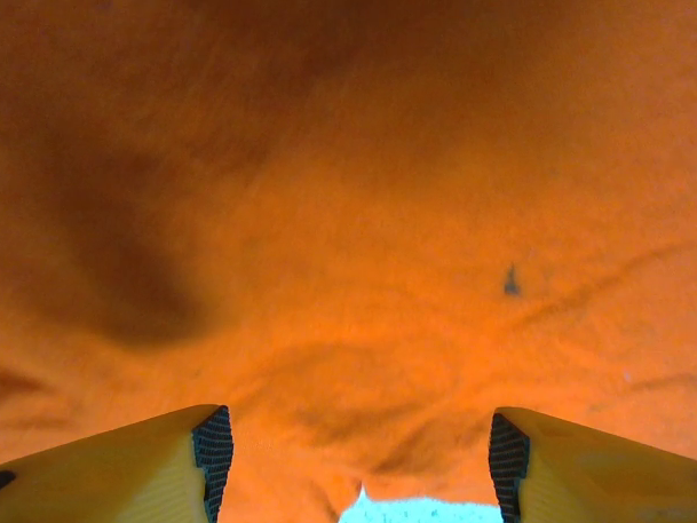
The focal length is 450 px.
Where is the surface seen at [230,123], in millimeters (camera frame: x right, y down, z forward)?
(-23, -27, 88)

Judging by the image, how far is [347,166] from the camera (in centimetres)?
9.7

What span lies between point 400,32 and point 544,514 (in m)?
0.086

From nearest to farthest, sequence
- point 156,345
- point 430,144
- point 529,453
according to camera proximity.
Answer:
point 529,453
point 430,144
point 156,345

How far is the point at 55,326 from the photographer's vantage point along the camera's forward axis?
10.9cm

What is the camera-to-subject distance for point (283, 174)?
95 millimetres

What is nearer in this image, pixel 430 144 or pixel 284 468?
pixel 430 144

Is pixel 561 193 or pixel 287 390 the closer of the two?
pixel 561 193

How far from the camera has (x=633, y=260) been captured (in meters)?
0.134

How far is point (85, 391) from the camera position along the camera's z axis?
0.120 m

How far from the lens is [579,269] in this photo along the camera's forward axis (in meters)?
0.132

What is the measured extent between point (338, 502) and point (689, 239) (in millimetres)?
164

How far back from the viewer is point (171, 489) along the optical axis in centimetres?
6.8

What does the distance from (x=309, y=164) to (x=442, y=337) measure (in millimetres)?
73

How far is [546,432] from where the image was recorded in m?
0.077

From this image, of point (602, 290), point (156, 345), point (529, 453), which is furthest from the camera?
point (602, 290)

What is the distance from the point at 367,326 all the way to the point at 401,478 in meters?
0.090

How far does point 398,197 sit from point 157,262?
58mm

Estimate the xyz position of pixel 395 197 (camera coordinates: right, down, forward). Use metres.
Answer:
(0.011, -0.015, 0.103)

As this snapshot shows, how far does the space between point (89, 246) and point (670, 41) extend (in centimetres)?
13.2

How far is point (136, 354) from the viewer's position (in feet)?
0.388

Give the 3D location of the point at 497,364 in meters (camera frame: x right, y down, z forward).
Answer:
(0.053, 0.037, 0.158)

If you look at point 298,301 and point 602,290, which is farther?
point 602,290
